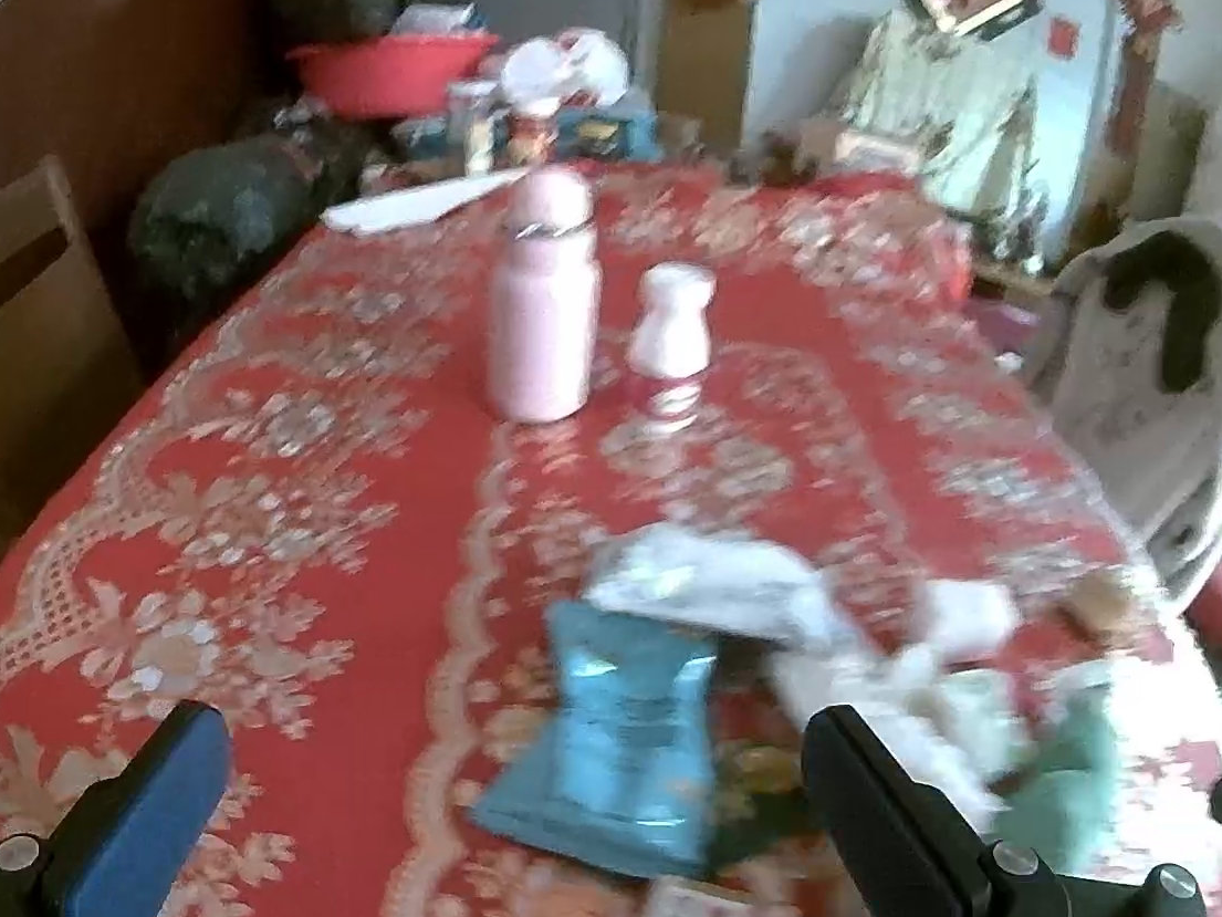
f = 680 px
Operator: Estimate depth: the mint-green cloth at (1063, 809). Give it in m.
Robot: Around 0.190 m.
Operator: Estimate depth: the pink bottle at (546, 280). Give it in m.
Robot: Around 0.397 m.
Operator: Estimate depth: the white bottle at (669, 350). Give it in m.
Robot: Around 0.424 m.
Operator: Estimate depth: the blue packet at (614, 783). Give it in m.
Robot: Around 0.238 m.
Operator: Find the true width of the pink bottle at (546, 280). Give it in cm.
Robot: Around 6.9 cm.
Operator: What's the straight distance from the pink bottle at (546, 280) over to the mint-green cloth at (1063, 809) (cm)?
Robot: Around 39.1 cm.
